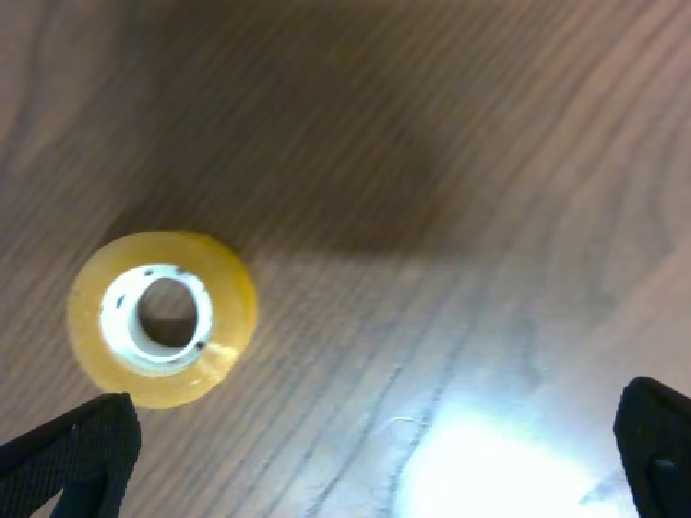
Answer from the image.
1. What distance is pixel (2, 259) from the camera at in cm?
16.3
2. depth from camera for pixel (491, 124)
(in cm)
15.5
3. What is the distance between the camera and pixel (651, 141) in cm?
15.4
4. Compute the depth of pixel (347, 203) in camera coordinates. (in cm)
15.8
5. I'm checking: pixel (46, 369) further than 25 centimeters from the camera? (Y/N)
N
